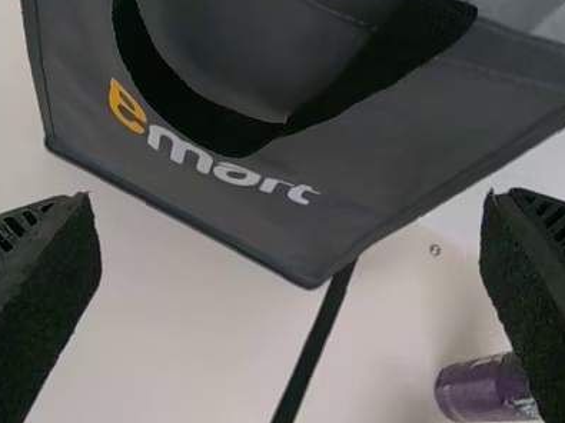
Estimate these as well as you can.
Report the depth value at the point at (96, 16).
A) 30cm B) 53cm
A

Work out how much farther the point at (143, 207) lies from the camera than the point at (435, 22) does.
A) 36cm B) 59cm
A

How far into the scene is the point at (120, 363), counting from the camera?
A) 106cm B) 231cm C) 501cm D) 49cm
D

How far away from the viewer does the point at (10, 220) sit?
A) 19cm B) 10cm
B

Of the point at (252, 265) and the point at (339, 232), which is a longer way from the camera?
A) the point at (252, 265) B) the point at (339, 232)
A

